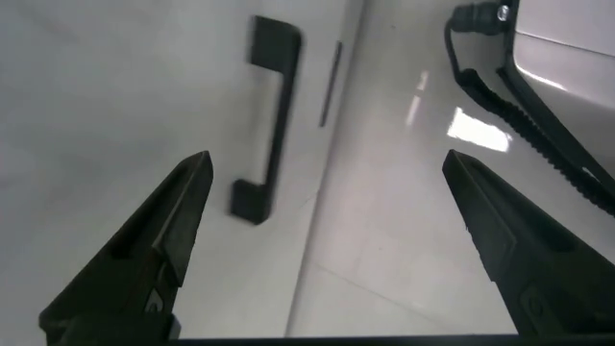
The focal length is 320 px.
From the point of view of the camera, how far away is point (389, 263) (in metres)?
0.616

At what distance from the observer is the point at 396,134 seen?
54.5 centimetres

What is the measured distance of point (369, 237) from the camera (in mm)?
600

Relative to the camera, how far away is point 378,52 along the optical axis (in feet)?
1.713

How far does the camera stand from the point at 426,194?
0.559 metres

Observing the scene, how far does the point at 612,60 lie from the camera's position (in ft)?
0.894

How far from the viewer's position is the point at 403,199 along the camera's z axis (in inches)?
22.42
